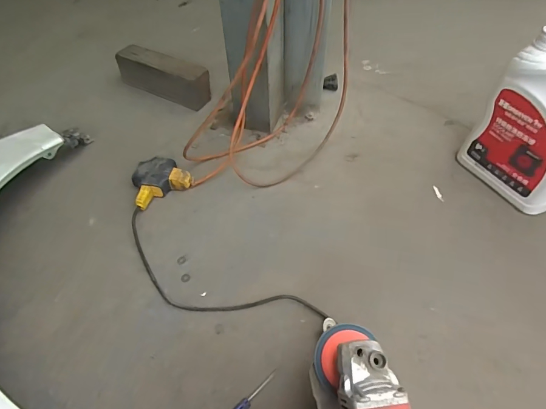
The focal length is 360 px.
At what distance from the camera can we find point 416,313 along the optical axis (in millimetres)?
681

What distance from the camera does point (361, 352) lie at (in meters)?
0.425

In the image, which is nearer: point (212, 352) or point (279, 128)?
point (212, 352)

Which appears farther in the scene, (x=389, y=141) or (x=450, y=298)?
(x=389, y=141)

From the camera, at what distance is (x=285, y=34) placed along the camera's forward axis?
798 mm

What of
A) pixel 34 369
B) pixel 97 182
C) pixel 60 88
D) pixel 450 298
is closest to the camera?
pixel 34 369

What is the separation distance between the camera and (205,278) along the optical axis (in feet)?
2.258

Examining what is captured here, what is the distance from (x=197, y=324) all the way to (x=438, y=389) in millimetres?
414

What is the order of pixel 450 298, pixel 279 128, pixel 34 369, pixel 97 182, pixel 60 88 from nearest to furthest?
pixel 34 369, pixel 450 298, pixel 97 182, pixel 279 128, pixel 60 88

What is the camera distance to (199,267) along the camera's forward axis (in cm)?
70.4

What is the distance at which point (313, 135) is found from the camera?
0.915 metres

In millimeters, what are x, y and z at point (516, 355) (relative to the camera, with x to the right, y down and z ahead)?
(409, 255, 633)

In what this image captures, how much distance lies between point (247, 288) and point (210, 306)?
0.248ft

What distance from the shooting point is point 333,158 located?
87.4 cm

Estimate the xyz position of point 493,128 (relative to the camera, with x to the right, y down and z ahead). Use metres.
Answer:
(0.432, -0.149, 0.736)

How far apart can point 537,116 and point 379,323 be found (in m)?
0.454

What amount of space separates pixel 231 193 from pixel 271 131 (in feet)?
0.691

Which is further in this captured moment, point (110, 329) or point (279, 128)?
point (279, 128)

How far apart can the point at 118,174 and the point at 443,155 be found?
2.535ft

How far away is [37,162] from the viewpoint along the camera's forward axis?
0.780 metres

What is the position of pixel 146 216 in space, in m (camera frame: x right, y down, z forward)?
(-0.273, 0.027, 0.765)

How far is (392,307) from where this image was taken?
0.681 metres

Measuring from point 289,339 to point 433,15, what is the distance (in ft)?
4.774
